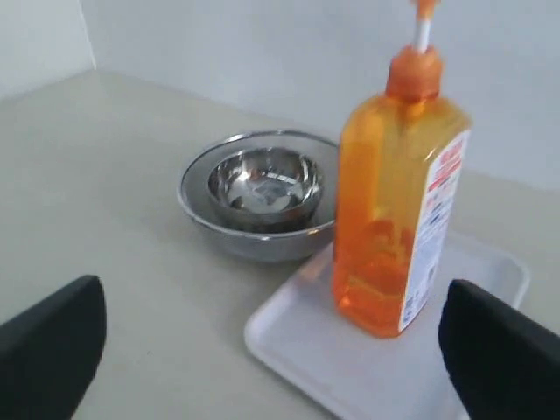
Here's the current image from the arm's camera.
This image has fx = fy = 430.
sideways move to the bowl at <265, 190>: 12 mm to the left.
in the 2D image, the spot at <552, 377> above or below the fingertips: Below.
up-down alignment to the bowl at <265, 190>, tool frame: 116 mm down.
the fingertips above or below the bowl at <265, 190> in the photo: Below.
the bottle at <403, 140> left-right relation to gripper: Right.
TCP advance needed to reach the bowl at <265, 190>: 405 mm.
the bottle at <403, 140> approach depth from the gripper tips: 181 mm.
